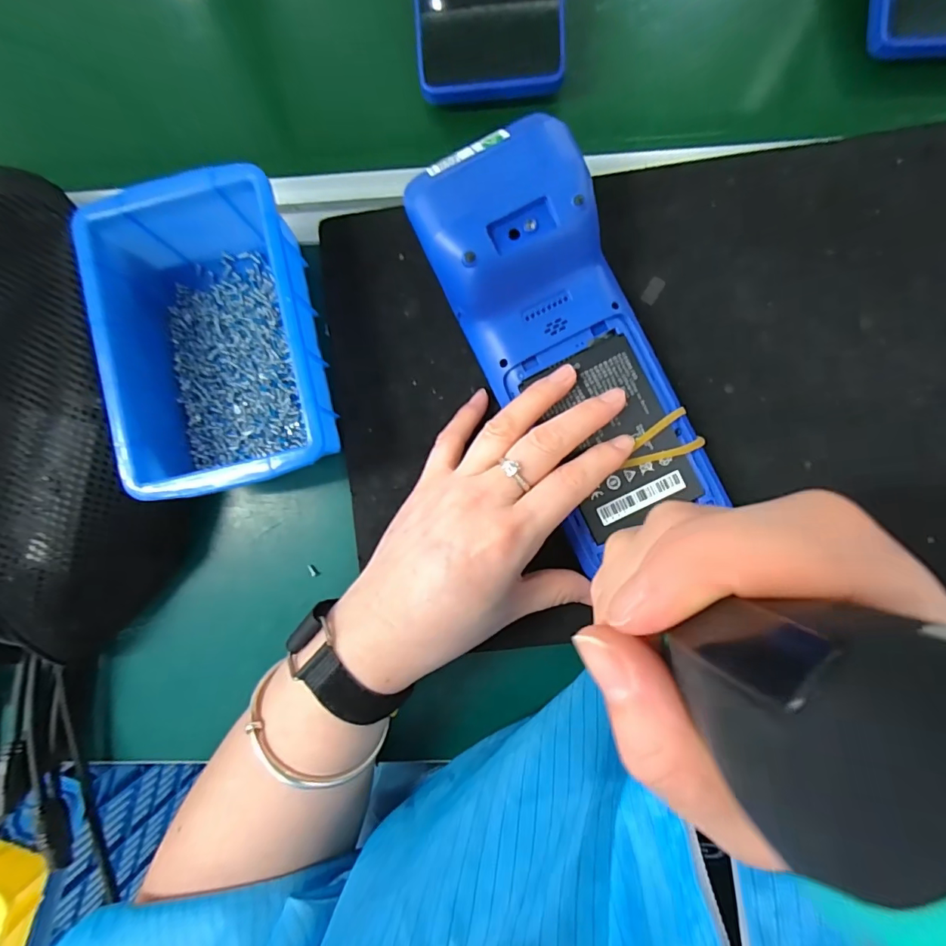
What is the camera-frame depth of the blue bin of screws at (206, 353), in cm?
24.6
